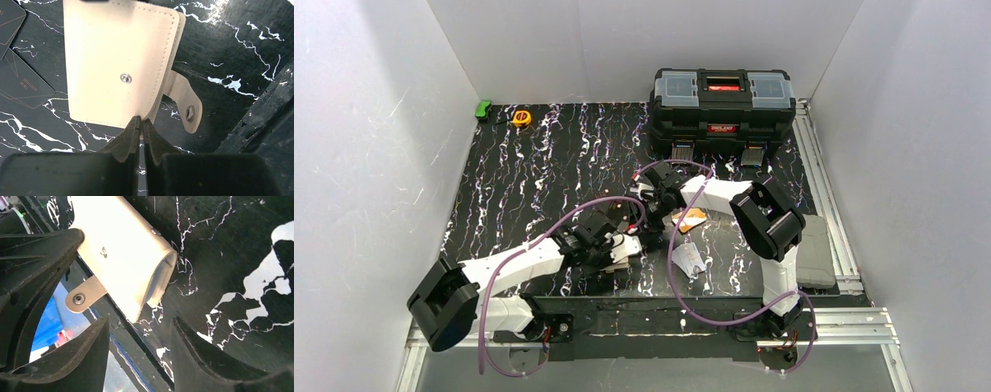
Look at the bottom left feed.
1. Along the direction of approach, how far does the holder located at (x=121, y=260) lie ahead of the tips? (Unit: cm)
3.9cm.
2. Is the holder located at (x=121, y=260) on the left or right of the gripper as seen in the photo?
Left.
